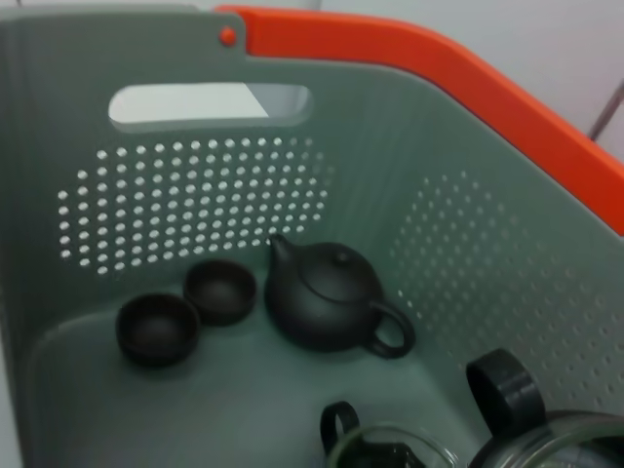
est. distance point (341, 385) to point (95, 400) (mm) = 149
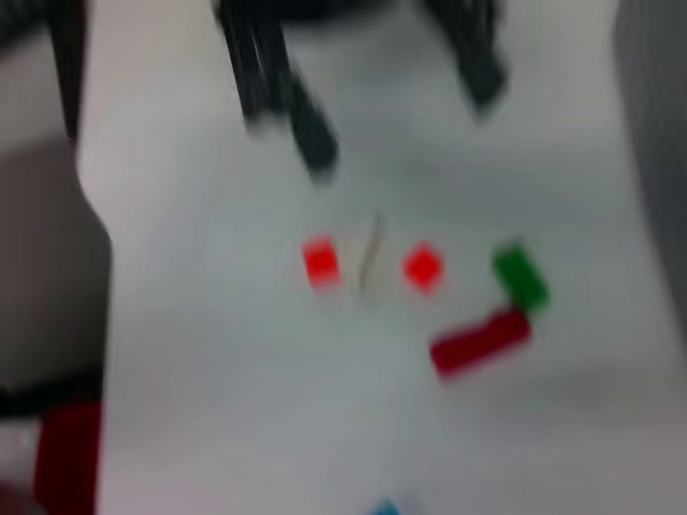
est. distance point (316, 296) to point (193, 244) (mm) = 73
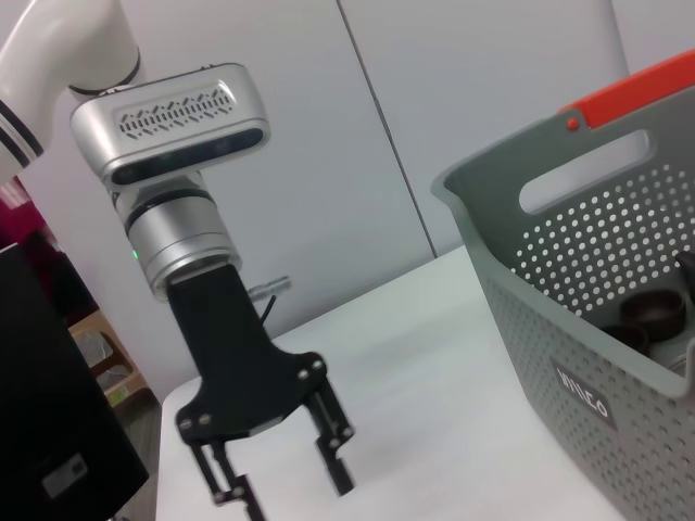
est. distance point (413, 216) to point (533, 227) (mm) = 308
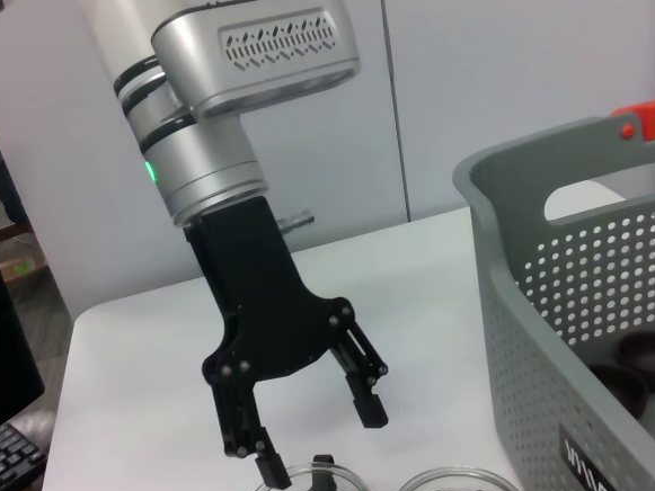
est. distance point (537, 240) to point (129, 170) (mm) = 413
